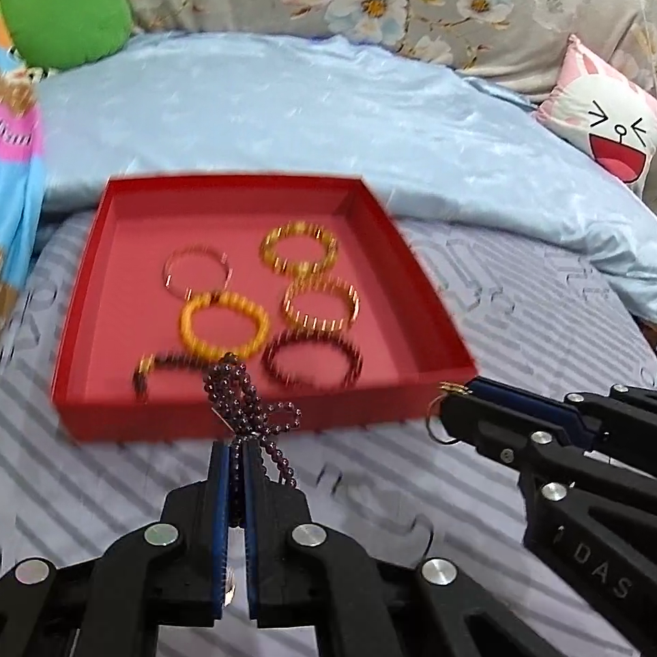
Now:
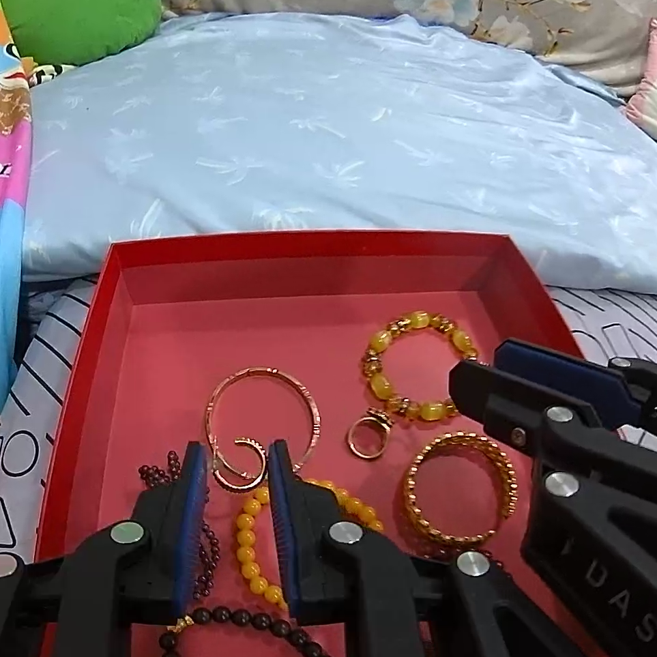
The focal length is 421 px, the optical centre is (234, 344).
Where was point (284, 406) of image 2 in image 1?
[211, 266]
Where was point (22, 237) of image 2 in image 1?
[45, 177]
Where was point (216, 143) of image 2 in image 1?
[174, 129]
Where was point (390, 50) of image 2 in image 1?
[318, 66]
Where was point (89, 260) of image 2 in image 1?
[89, 194]
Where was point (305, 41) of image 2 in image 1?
[249, 58]
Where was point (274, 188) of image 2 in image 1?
[210, 154]
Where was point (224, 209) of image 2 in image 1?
[179, 164]
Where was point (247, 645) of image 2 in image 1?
[189, 379]
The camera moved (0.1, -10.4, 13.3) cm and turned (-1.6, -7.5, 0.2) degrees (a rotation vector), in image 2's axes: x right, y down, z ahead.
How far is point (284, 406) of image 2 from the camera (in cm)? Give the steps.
In image 1: (211, 266)
Lens distortion: small
Corrected for the turn = (211, 266) rotated by (1.6, 7.5, -0.2) degrees = (266, 254)
Shift in y = 254 - 406 = -152 px
Pixels from centre = 254 - 344 = -90 px
Depth = (focal length * move down - pixels from centre * move ahead) / shift = (421 * (-10.4) - (-90) * 13.3) / (-152) = (-4378.4 - (-1197)) / (-152) = -3181.4 / (-152) = 20.9 cm
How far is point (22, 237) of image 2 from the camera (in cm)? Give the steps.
In image 1: (45, 177)
Lens distortion: too large to triangulate
Depth by eye ≈ 24.9 cm
